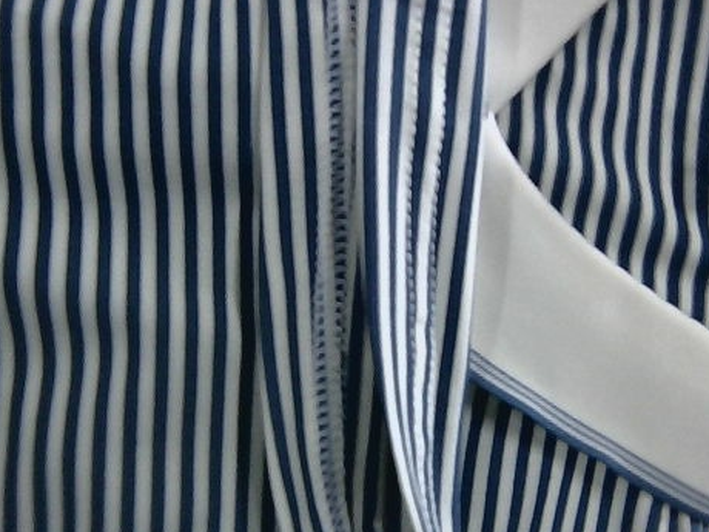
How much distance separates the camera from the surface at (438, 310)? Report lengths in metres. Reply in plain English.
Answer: The camera is 0.158 m from the surface at (438, 310).
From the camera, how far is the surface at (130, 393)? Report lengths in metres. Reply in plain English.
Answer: It's 0.156 m away.
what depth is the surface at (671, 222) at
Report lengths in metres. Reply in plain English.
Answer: About 0.171 m from the camera.
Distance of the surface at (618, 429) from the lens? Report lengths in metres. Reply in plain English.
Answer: I'd say 0.169 m.
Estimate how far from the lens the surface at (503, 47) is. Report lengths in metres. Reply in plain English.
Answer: Its depth is about 0.160 m.
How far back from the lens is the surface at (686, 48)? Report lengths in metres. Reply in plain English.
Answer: Roughly 0.169 m.
